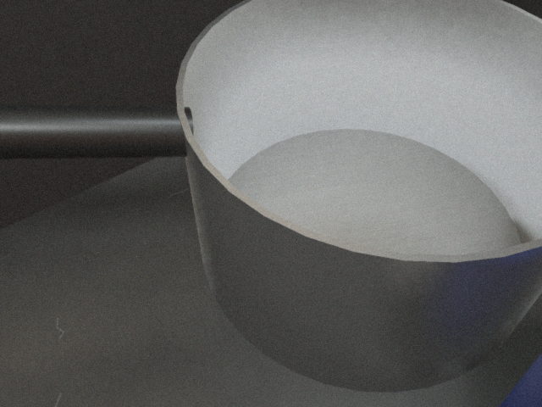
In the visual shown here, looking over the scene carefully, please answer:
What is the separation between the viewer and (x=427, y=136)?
15.47 inches

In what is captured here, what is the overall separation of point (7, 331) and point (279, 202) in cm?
17.0

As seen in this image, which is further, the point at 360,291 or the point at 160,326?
the point at 160,326

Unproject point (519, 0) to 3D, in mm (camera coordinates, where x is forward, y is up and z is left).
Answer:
(405, 143, -175)

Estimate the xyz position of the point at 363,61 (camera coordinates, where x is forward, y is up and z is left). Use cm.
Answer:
(36.6, 9.0, -5.9)

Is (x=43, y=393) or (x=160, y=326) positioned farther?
(x=160, y=326)

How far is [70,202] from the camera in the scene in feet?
1.192

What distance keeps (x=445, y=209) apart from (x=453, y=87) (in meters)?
0.076

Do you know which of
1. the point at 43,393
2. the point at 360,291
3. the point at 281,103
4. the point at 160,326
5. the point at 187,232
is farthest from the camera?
the point at 281,103

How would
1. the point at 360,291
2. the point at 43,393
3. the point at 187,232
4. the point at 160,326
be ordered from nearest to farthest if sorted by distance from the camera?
the point at 360,291 → the point at 43,393 → the point at 160,326 → the point at 187,232

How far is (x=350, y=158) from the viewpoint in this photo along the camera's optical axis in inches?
15.27

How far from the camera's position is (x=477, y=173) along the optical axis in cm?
37.8

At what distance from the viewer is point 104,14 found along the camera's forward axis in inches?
22.84

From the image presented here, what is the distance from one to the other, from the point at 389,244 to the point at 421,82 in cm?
10.8

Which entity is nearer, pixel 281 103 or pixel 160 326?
pixel 160 326

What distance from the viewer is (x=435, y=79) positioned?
0.361 meters

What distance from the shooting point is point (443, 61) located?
1.152 ft

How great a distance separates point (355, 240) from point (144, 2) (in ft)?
1.281

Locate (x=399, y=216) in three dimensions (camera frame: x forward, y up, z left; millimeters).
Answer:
(355, -8, -79)

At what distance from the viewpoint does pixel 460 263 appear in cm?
19.7

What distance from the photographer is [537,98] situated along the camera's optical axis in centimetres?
31.4

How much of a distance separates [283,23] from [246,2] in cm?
3.3

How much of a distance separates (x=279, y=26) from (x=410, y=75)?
0.306 feet
